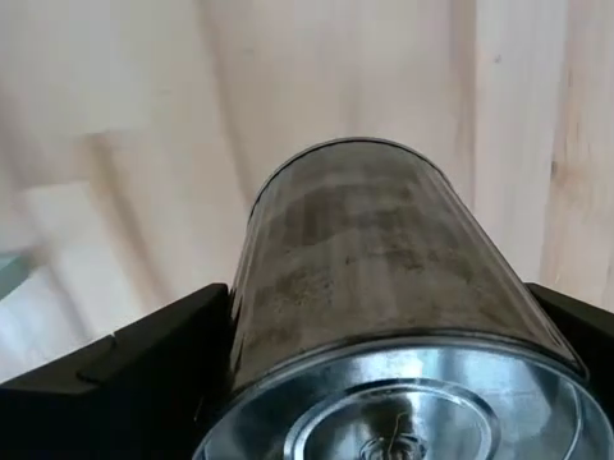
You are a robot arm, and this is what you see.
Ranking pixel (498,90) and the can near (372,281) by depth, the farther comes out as pixel (498,90).
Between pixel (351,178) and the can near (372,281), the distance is 0.041m.
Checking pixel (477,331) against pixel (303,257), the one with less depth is pixel (477,331).
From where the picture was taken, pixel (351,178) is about 0.106m away.
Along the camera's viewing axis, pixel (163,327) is 0.080m out.
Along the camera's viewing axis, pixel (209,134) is 0.238m out.
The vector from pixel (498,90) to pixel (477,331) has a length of 0.197m.
